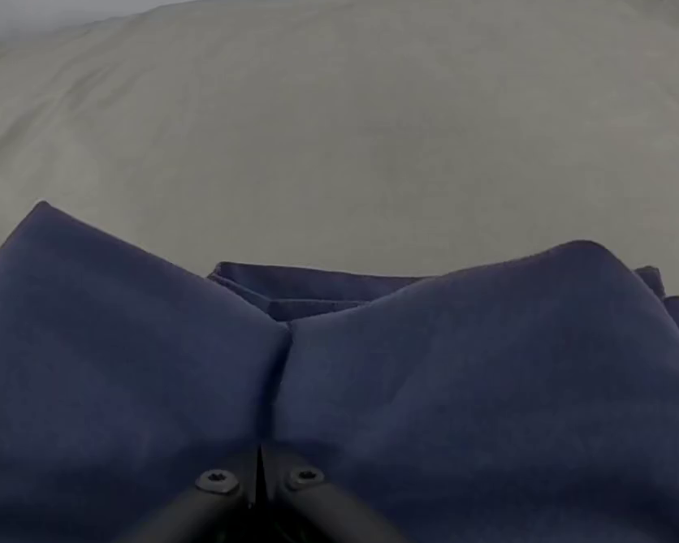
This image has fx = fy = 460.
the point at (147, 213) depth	8.7 inches.
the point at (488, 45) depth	15.9 inches.
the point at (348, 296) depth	6.5 inches.
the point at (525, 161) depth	9.5 inches.
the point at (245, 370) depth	4.7 inches.
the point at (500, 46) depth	15.9 inches.
